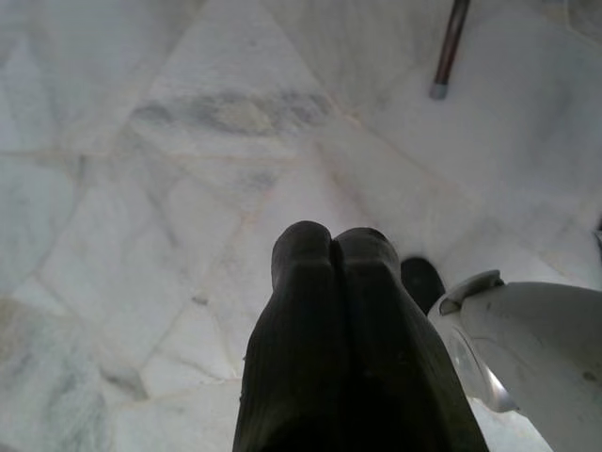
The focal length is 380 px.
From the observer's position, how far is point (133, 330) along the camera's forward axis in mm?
740

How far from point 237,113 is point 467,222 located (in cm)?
42.5

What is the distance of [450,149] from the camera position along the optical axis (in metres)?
0.610

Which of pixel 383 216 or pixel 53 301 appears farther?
pixel 53 301

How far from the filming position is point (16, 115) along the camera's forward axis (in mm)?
837

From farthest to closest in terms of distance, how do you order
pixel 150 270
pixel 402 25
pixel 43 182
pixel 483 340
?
pixel 43 182, pixel 150 270, pixel 402 25, pixel 483 340

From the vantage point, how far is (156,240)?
72.3 centimetres

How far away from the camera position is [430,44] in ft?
2.011

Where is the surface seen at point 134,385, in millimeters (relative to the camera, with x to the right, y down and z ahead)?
(-324, 309, 742)

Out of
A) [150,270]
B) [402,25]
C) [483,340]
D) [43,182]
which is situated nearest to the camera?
[483,340]

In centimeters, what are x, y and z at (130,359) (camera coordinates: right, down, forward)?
(-33.3, 25.9, 74.3)

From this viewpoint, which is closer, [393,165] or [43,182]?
[393,165]

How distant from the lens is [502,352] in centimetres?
23.9

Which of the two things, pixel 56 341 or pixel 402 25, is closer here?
pixel 402 25

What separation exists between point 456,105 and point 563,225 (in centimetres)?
24.2

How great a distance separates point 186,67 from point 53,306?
1.790 ft

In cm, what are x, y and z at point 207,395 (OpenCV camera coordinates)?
(-17.7, 31.1, 70.7)

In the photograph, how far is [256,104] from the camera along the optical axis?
674mm

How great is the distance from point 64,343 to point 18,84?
1.840ft

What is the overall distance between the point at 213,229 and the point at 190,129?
18.5 cm

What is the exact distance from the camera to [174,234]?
28.11 inches

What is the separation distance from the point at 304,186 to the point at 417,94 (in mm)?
232

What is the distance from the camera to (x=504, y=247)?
23.63 inches
